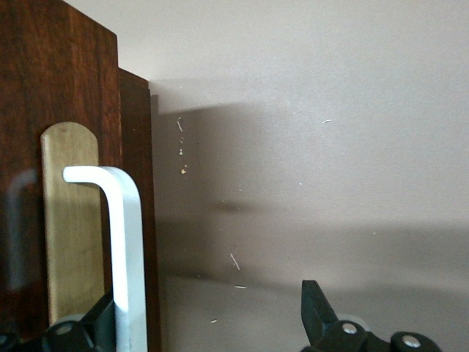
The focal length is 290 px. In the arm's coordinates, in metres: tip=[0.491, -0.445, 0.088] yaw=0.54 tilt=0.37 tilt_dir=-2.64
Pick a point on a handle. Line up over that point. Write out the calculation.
Handle: pixel (124, 248)
Spot straight below the gripper: (264, 240)
Gap right in the picture ≈ -0.022 m
Gap up in the picture ≈ 0.035 m (as if seen from straight overhead; perspective puts the point's pixel below the landing spot)
Picture right, in the arm's axes = (cos(yaw), sin(yaw)) = (cos(0.54), sin(0.54)) = (0.858, 0.514)
Picture up, in the arm's axes = (-sin(yaw), cos(yaw)) = (-0.514, 0.858)
Move = gap right · picture right + gap up · picture up = -0.022 · (0.858, 0.514) + 0.035 · (-0.514, 0.858) = (-0.037, 0.019) m
Goal = tip + move = (0.491, -0.445) + (-0.037, 0.019) = (0.454, -0.426) m
Length of the move = √((-0.037)² + 0.019²) = 0.042 m
Lined up before moving (within 0.02 m)? 0.042 ≥ 0.02, so no
